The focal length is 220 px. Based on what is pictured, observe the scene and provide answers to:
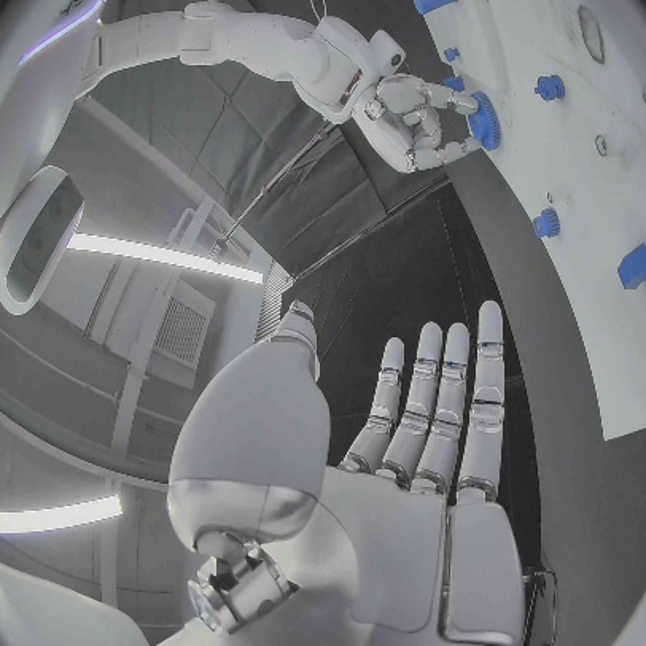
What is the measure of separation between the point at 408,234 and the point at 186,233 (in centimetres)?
227.4

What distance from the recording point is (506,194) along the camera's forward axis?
229mm

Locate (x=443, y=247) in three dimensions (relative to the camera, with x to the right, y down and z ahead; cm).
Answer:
(47.5, -24.9, 76.6)

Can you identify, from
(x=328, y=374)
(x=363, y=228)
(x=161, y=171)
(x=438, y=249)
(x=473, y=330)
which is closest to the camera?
(x=473, y=330)

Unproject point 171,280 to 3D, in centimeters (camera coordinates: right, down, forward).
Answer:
(-150.4, -35.8, 183.8)

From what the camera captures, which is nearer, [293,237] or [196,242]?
[293,237]

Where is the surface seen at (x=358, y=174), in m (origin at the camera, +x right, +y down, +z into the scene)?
(0.184, -0.636, 1.047)

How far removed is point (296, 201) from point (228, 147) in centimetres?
46.1

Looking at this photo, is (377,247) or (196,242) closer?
(377,247)

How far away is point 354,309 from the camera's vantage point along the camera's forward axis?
102.3cm

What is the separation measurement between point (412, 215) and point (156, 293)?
2.179m

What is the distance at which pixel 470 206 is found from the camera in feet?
1.471

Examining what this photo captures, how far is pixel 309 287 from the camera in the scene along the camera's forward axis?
1326mm

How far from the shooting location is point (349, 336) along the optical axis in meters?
0.993

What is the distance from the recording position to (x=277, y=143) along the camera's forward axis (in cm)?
93.6

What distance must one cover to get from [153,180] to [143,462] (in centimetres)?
243.4

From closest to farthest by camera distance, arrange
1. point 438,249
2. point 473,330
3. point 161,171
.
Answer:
1. point 473,330
2. point 438,249
3. point 161,171

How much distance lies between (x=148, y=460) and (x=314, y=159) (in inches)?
100.90

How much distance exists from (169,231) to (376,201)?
2303mm

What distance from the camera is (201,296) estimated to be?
86.12 inches

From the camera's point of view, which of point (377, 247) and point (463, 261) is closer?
point (463, 261)

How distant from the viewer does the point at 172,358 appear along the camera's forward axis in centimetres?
187.8

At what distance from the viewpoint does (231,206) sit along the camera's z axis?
119.8cm
